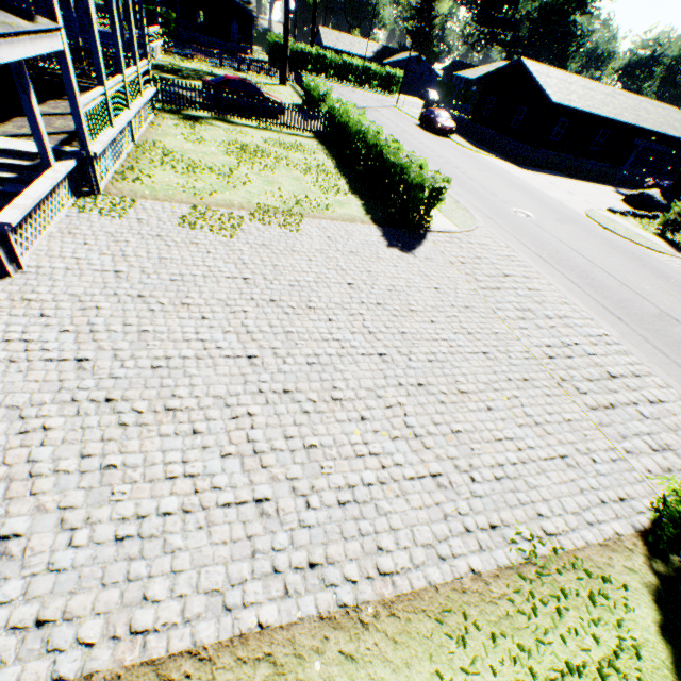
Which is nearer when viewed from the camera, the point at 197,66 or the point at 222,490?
the point at 222,490

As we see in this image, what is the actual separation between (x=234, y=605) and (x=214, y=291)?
5487 mm

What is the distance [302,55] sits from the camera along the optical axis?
47781mm

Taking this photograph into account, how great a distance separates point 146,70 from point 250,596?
19.4 m

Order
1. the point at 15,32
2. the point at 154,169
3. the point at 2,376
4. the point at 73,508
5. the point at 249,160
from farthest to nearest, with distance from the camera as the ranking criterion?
the point at 249,160 → the point at 154,169 → the point at 15,32 → the point at 2,376 → the point at 73,508

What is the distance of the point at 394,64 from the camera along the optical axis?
59031 mm

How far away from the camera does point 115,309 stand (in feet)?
20.2

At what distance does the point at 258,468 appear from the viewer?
4.52 m

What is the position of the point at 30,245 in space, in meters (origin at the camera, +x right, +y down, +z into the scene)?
(-6.11, -1.87, 6.70)

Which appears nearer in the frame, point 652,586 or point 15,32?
point 652,586

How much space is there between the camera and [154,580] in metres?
3.44

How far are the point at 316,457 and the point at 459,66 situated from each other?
88017 millimetres

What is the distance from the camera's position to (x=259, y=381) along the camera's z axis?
561cm

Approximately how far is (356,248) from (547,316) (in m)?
5.62

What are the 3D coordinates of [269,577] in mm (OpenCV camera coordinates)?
(-760, 2544, 3658)

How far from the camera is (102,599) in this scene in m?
3.25

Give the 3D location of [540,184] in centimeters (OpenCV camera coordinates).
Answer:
(1372, -1072, 2342)

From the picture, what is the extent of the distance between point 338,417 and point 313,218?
772 centimetres

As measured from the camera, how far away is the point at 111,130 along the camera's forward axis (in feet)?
32.8

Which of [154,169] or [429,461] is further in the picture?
[154,169]

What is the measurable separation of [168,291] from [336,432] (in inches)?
176

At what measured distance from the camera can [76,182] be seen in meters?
8.72

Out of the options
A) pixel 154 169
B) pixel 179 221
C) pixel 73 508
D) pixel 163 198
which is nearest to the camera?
pixel 73 508
